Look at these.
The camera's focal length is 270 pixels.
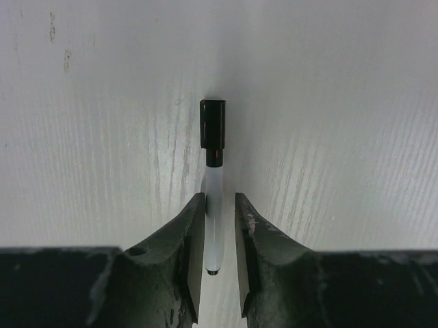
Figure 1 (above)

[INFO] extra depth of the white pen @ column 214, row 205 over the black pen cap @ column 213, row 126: 20 millimetres
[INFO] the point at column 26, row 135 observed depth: 147 millimetres
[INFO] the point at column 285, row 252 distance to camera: 71 millimetres
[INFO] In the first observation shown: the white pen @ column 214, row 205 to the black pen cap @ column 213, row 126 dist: 43 millimetres
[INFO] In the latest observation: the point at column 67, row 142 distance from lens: 146 millimetres
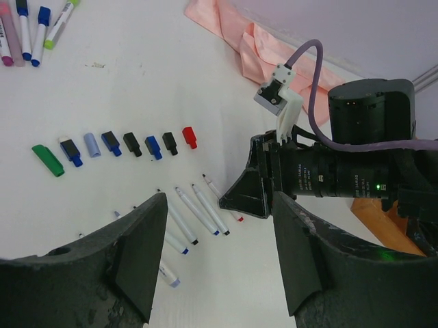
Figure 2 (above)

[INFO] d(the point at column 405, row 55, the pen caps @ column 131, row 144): 813 millimetres
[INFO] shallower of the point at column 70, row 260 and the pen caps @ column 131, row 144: the point at column 70, row 260
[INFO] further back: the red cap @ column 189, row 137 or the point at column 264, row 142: the red cap @ column 189, row 137
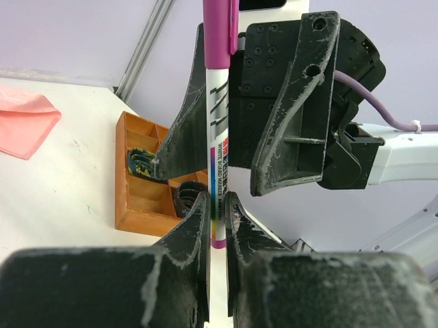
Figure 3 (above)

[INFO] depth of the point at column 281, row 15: 186 millimetres
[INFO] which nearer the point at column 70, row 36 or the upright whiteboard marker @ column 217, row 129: the upright whiteboard marker @ column 217, row 129
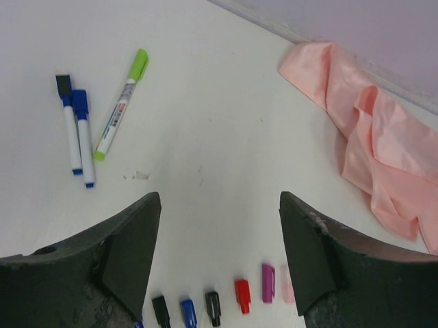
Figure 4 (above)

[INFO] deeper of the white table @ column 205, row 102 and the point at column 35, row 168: the white table @ column 205, row 102
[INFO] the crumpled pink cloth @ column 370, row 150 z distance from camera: 363 millimetres
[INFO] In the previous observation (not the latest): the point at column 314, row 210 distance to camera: 733 millimetres
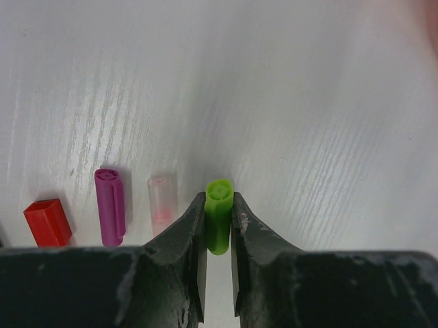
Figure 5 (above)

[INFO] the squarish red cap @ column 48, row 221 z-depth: 130 millimetres
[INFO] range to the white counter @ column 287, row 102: 139 millimetres
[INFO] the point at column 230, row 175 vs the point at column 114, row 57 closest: the point at column 114, row 57
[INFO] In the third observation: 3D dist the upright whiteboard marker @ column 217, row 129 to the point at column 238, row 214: 38 millimetres
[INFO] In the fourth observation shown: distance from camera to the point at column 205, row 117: 331 millimetres
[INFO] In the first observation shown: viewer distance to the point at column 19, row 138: 147 millimetres
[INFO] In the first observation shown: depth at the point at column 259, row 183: 147 millimetres
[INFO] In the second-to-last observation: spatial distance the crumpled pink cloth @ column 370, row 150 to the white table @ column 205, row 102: 232 millimetres
